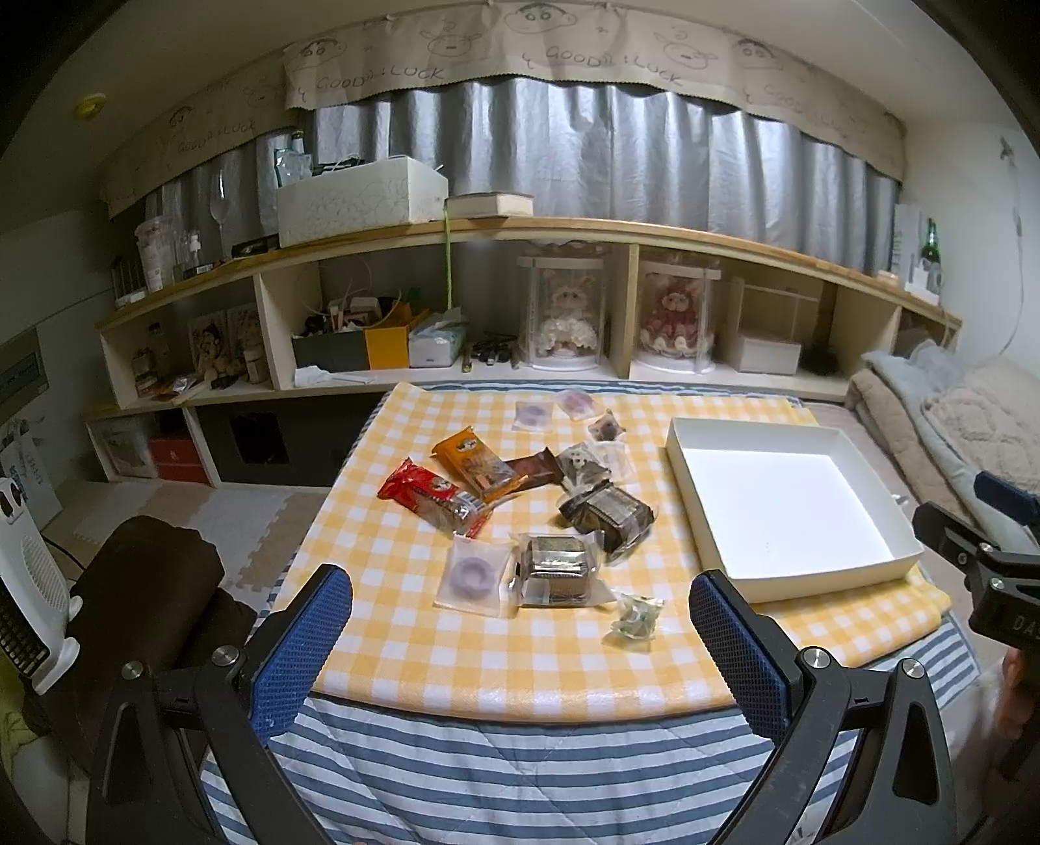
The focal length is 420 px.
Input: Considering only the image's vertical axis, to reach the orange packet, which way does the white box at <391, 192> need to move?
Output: Down
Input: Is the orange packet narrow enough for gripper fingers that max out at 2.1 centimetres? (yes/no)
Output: No
